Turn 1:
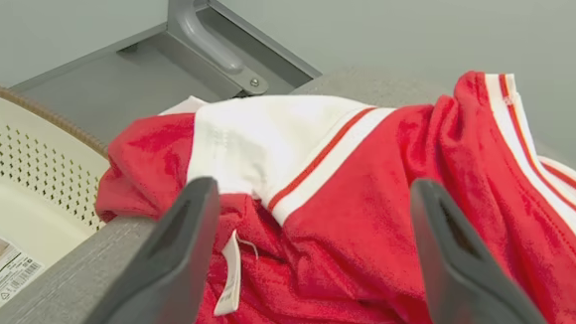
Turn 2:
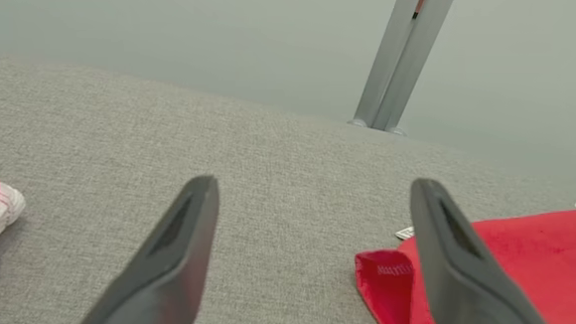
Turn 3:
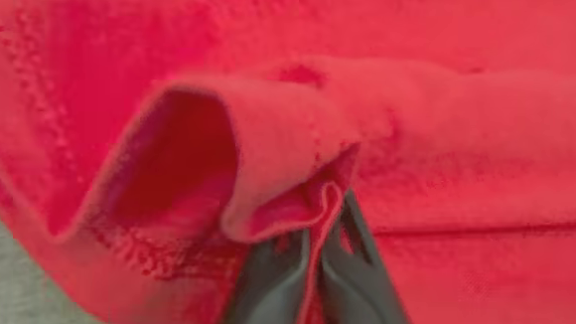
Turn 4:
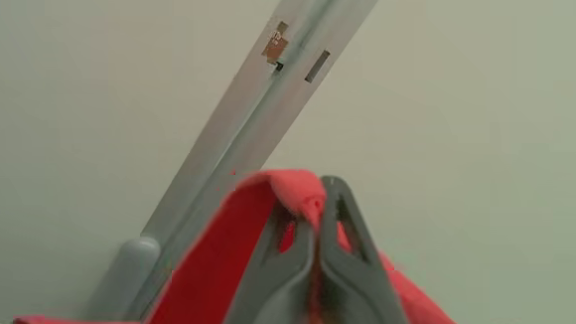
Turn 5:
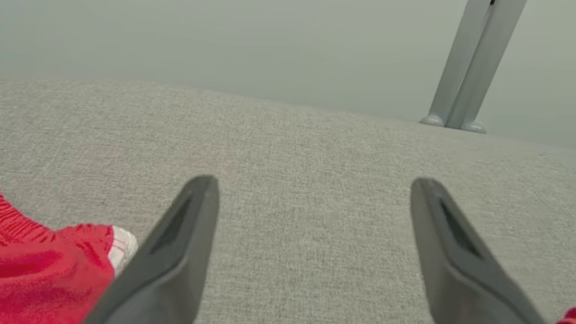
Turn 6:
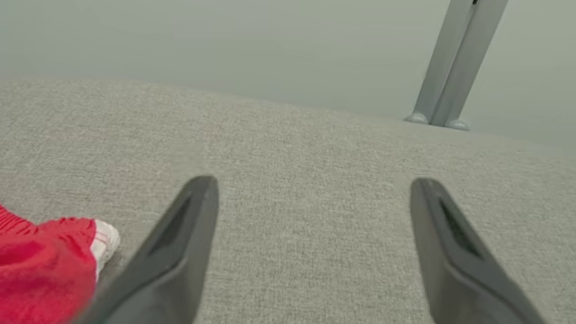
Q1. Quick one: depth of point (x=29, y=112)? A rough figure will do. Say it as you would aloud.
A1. Three hundred forty-three millimetres.

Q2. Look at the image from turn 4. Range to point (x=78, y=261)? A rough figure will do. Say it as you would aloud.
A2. Four hundred ninety-one millimetres.

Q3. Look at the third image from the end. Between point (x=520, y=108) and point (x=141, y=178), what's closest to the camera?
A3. Point (x=141, y=178).

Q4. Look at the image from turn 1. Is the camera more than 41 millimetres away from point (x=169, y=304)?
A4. Yes.

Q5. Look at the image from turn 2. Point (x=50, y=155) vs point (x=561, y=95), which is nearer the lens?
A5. Point (x=50, y=155).

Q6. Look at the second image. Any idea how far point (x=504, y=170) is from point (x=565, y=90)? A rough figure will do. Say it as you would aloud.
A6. Four hundred seven millimetres.

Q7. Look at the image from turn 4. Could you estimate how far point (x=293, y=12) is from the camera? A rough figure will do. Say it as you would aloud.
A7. Four hundred twenty-eight millimetres.

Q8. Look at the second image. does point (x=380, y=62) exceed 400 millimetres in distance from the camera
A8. Yes.

